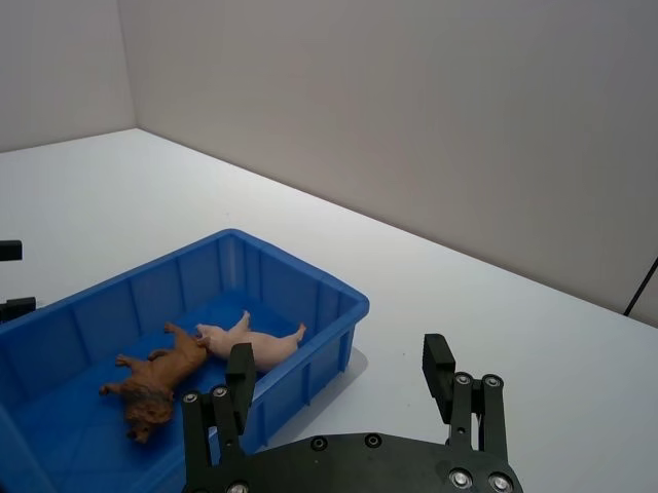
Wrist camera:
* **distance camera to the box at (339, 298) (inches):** 13.8
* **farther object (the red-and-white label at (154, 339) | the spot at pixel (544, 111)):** red-and-white label not visible
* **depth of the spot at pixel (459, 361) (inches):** 15.1
